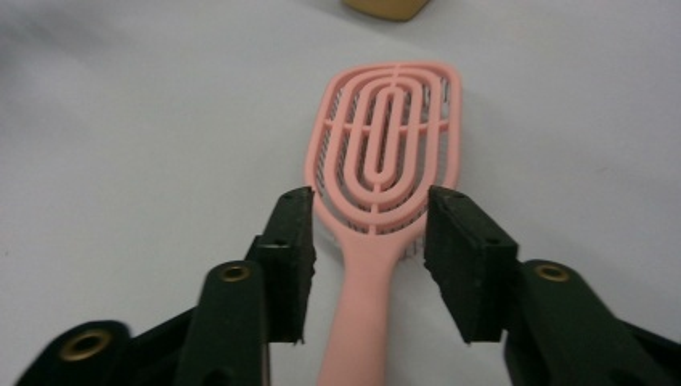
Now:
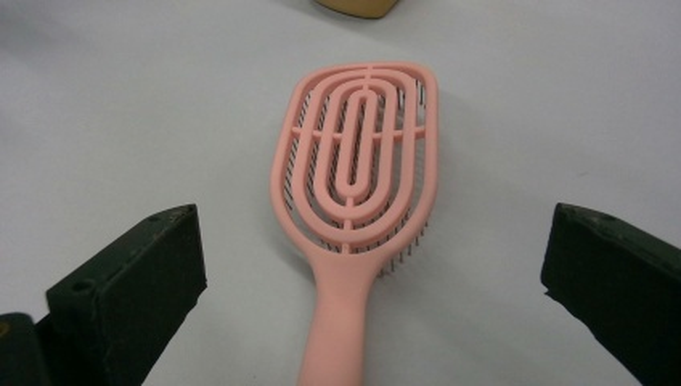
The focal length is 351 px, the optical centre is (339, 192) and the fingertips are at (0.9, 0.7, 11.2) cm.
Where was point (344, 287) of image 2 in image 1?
[370, 265]
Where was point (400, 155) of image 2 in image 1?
[425, 147]
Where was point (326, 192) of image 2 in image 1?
[355, 179]
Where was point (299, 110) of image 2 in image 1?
[331, 105]
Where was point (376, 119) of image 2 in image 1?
[403, 114]
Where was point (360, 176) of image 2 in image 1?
[387, 165]
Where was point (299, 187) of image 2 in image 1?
[330, 175]
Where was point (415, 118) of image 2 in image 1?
[439, 113]
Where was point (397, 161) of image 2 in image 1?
[421, 153]
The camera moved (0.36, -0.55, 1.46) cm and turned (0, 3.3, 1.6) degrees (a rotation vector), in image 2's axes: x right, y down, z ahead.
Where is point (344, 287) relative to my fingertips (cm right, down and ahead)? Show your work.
Match in image 1: (370, 265)
Lens distortion: small
With the camera's turn undone = (370, 265) rotated by (0, -3.3, -1.6) degrees = (352, 264)
Disparity in y = 264 - 287 = -23 px
Pixels from centre = 264 - 192 = 72 px
Depth = (focal length * move down - pixels from centre * move ahead) / disparity = (351 * (-0.55) - 72 * 1.46) / (-23) = (-193.05 - 105.12) / (-23) = -298.17 / (-23) = 13.0 cm
Right of the camera = (x - centre x) * depth / focal length = (344 - 339) * 13.0 / 351 = 0.2 cm
Down from the camera = (y - centre y) * depth / focal length = (287 - 192) * 13.0 / 351 = 3.5 cm
From the fingertips = (right, down, depth) - fingertips = (0.2, 3.5, 13.0) - (0.9, 0.7, 11.2) = (-0.7, 2.8, 1.8) cm
Between the fingers? no
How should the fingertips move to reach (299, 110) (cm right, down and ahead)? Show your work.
Match in image 1: (331, 105)
Lens distortion: small
With the camera's turn undone = (331, 105) rotated by (0, -3.3, -1.6) degrees = (308, 105)
Disparity in x = 308 - 299 = 9 px, too small to triangulate
Estimated depth ≈ 18.0 cm
Right of the camera = (x - centre x) * depth / focal length = (299 - 339) * 18.0 / 351 = -2.1 cm
Down from the camera = (y - centre y) * depth / focal length = (110 - 192) * 18.0 / 351 = -4.2 cm
From the fingertips = (right, down, depth) - fingertips = (-2.1, -4.2, 18.0) - (0.9, 0.7, 11.2) = (-3.0, -4.9, 6.8) cm
Between the fingers? no
